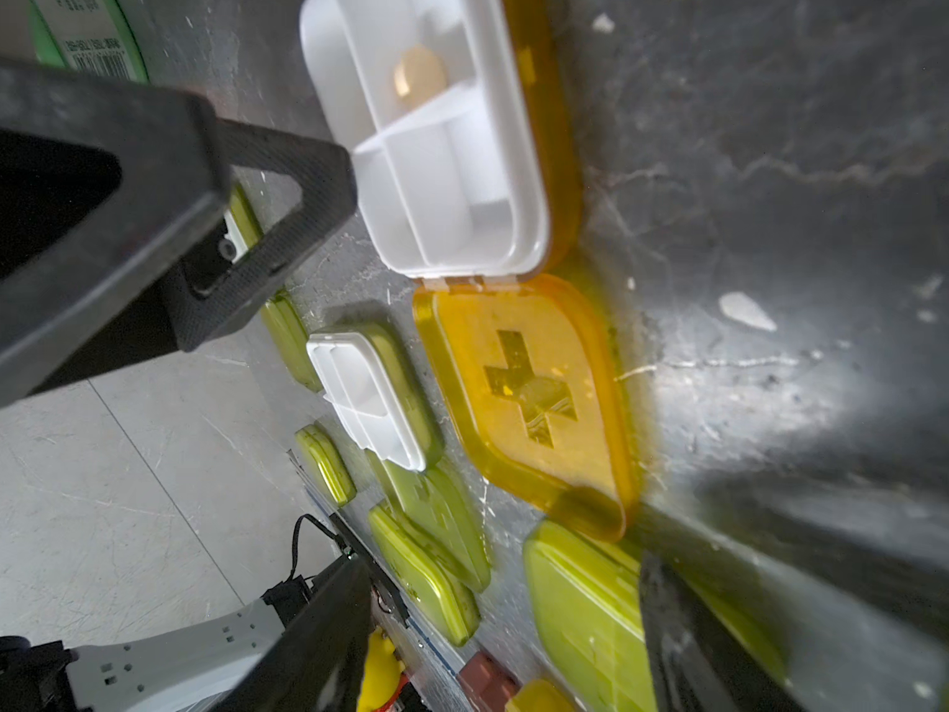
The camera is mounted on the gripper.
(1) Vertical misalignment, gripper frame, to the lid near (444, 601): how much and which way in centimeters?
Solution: Down: 16.3 cm.
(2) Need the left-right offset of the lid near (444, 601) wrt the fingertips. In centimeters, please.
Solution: Left: 4.3 cm.
